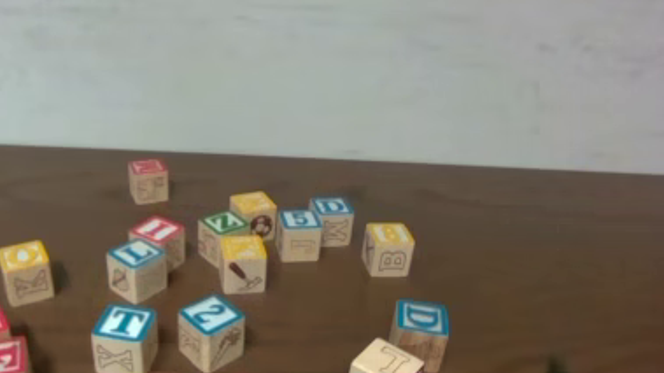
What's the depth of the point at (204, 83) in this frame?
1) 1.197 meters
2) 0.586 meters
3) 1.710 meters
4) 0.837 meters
2) 0.586 meters
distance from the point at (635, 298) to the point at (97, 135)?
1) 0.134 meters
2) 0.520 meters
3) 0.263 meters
2) 0.520 meters
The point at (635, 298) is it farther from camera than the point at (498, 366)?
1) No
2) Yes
2) Yes
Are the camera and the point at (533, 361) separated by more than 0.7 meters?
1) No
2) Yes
1) No
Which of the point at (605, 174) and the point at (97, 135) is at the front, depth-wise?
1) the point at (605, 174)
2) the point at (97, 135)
2) the point at (97, 135)
